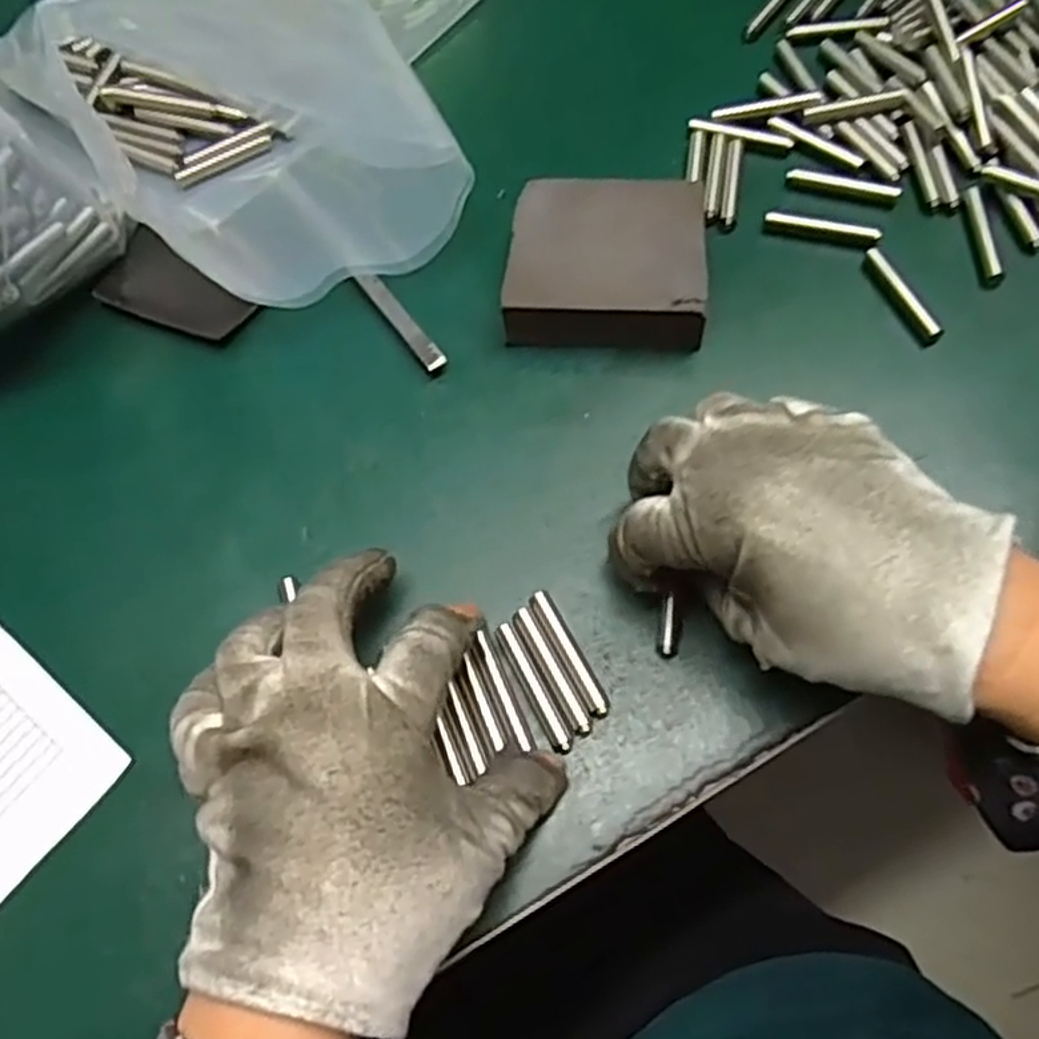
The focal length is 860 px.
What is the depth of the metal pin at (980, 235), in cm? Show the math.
Edge pixels: (970, 186), (995, 285)
Physical span ≈ 4.3 cm
Apparent span = √((995 - 970)² + (285 - 186)²) = 102 px
Distance from the camera = focal length × physical span / apparent span = 860 × 4.3 / 102 = 36.3 cm
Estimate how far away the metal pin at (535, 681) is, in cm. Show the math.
Edge pixels: (501, 624), (567, 753)
Physical span ≈ 5.0 cm
Apparent span = √((567 - 501)² + (753 - 624)²) = 145 px
Distance from the camera = focal length × physical span / apparent span = 860 × 5.0 / 145 = 29.7 cm
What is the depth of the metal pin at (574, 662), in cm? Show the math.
Edge pixels: (534, 593), (606, 716)
Physical span ≈ 5.0 cm
Apparent span = √((606 - 534)² + (716 - 593)²) = 143 px
Distance from the camera = focal length × physical span / apparent span = 860 × 5.0 / 143 = 30.1 cm
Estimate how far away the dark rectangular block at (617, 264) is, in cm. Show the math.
Edge pixels: (503, 275), (708, 275)
Physical span ≈ 8.6 cm
Apparent span = 708 - 503 = 205 px
Distance from the camera = focal length × physical span / apparent span = 860 × 8.6 / 205 = 36.1 cm
